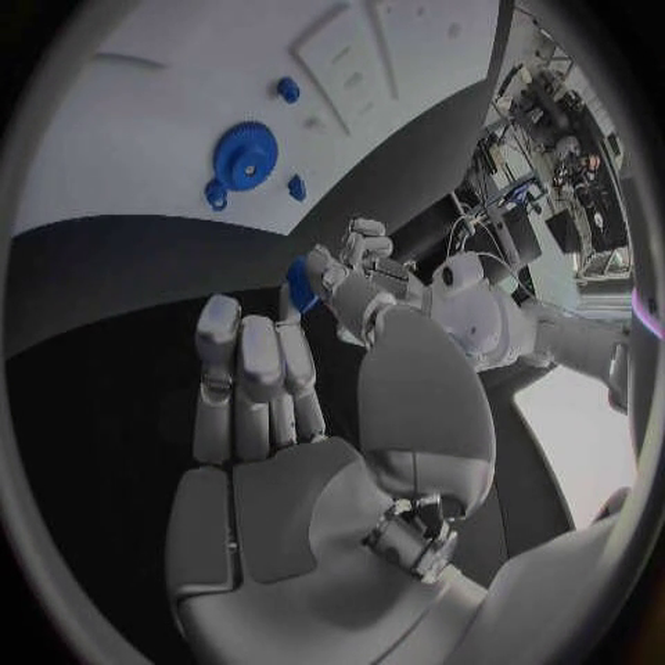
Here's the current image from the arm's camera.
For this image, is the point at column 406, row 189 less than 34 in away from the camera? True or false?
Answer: true
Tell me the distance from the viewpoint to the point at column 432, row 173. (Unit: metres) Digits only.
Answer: 0.334
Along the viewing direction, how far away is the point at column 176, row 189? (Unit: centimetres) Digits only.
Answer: 11.7
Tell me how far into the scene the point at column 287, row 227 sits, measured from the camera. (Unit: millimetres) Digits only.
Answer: 289
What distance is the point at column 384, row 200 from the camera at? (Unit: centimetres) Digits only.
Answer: 36.7
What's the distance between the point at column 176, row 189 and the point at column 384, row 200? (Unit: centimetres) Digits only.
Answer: 38.8
